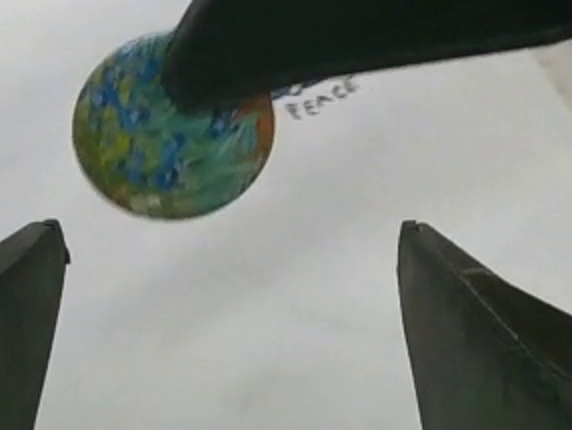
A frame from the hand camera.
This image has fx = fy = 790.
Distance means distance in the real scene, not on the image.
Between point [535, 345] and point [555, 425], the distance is 17 mm.
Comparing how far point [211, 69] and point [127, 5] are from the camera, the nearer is point [211, 69].
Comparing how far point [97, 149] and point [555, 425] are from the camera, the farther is point [97, 149].
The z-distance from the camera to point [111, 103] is 162 mm.
